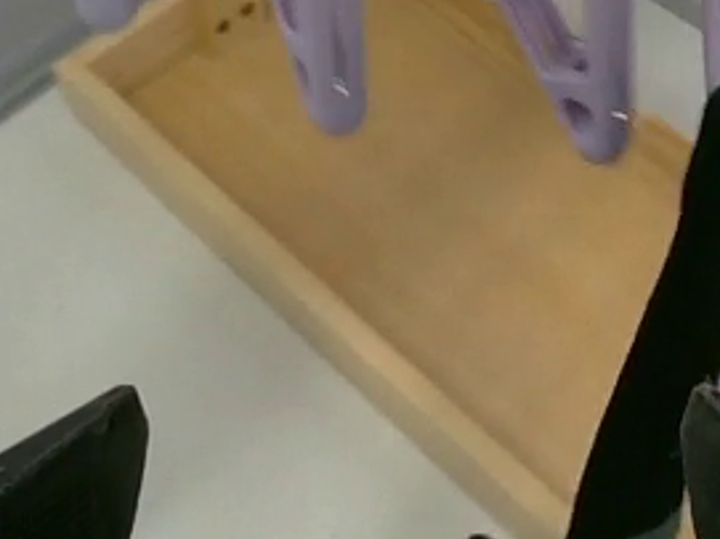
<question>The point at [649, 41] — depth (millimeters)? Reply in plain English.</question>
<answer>It's about 716 mm away.</answer>
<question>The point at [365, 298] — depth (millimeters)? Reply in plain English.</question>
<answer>It's about 616 mm away.</answer>
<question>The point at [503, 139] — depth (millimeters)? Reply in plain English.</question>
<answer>It's about 669 mm away.</answer>
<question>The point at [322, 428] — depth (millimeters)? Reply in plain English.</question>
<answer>It's about 581 mm away.</answer>
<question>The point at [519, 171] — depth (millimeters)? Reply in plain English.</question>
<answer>It's about 656 mm away.</answer>
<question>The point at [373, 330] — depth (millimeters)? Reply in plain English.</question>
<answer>It's about 605 mm away.</answer>
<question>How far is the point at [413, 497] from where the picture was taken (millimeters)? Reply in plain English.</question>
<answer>About 558 mm.</answer>
